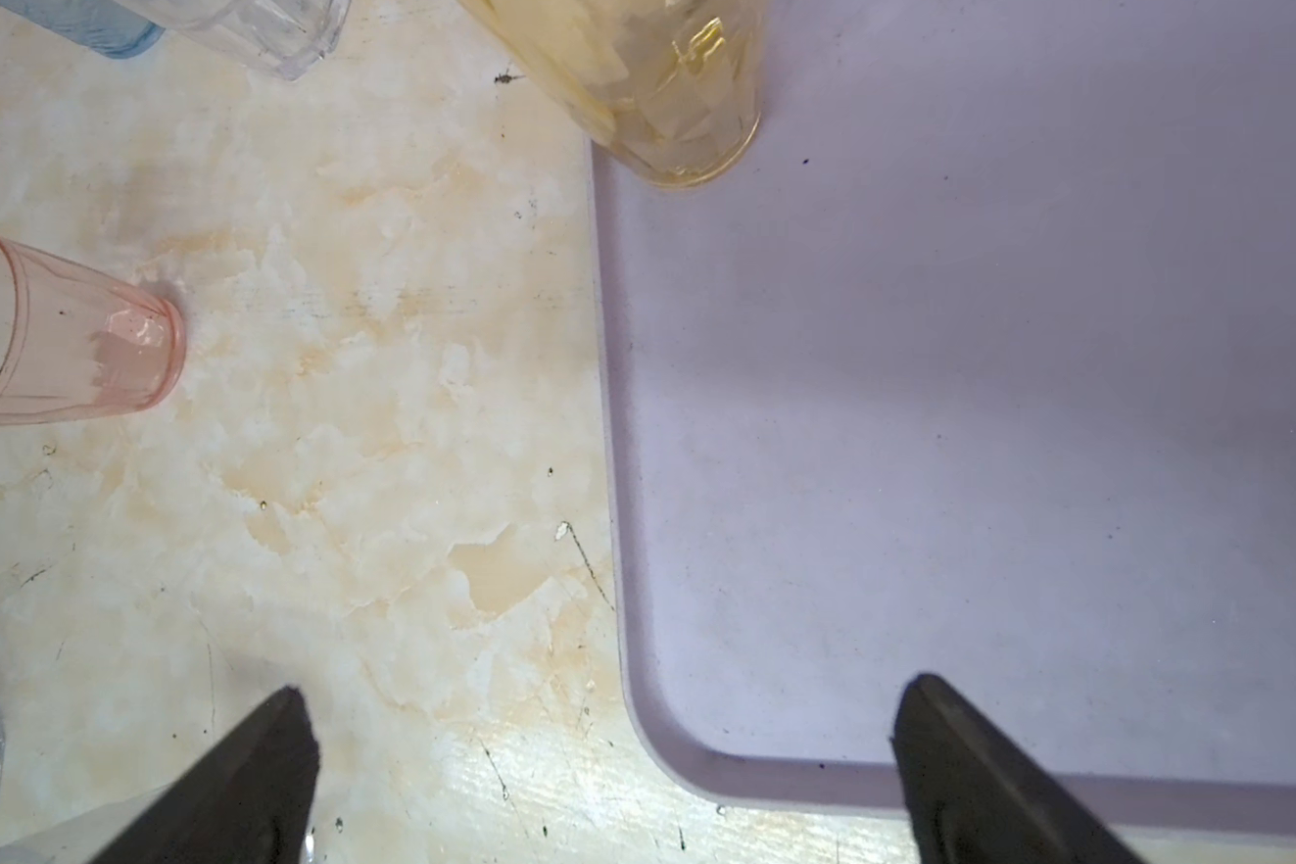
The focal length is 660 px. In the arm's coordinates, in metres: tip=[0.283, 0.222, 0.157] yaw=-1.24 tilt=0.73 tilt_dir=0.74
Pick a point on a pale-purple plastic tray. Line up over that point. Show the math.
Pale-purple plastic tray: at (1092, 355)
Spot straight below the gripper: (737, 577)
Gap right in the picture ≈ 0.112 m
Gap up in the picture ≈ 0.066 m
Picture right, in the arm's axes = (cos(yaw), sin(yaw)) = (cos(-1.24), sin(-1.24)) = (0.325, -0.946)
Picture up, in the arm's axes = (-sin(yaw), cos(yaw)) = (0.946, 0.325)
Move = gap right · picture right + gap up · picture up = 0.112 · (0.325, -0.946) + 0.066 · (0.946, 0.325) = (0.099, -0.085) m
Target = tip + move = (0.283, 0.222) + (0.099, -0.085) = (0.382, 0.137) m
Length of the move = √(0.099² + (-0.085)²) = 0.130 m
Lined up already (within 0.02 m)? 0.130 ≥ 0.02, so no
